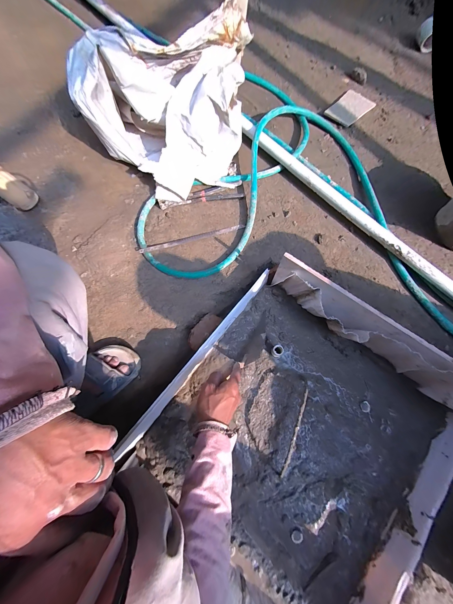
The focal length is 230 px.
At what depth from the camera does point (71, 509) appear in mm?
160

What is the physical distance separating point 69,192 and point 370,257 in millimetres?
878

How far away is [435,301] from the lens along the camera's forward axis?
611mm

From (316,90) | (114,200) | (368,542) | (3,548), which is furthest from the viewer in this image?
(316,90)

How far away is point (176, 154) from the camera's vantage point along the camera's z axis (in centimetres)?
62.6

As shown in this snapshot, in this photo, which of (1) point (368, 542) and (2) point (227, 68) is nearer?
(1) point (368, 542)

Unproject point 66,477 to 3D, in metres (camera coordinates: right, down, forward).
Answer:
(-0.108, 0.119, 0.154)

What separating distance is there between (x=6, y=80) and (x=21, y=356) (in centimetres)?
118.0

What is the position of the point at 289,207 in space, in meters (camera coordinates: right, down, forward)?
(0.187, -0.281, 0.676)

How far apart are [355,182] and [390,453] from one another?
72.5cm

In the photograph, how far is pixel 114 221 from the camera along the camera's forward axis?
636 mm

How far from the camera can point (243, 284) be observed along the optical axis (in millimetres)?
624

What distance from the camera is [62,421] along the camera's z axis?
0.160 meters

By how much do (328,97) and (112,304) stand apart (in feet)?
3.259

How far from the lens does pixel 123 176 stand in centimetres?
68.8

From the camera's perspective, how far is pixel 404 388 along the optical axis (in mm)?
544

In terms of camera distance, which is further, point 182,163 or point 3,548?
point 182,163

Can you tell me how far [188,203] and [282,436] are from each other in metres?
0.648

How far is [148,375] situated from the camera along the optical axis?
0.557 metres

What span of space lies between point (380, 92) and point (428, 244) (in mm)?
593

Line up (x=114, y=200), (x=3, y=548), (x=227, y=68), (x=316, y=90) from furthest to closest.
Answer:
(x=316, y=90), (x=114, y=200), (x=227, y=68), (x=3, y=548)

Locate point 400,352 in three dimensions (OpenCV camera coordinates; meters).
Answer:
(0.352, 0.102, 0.463)

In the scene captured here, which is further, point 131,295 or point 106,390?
point 131,295
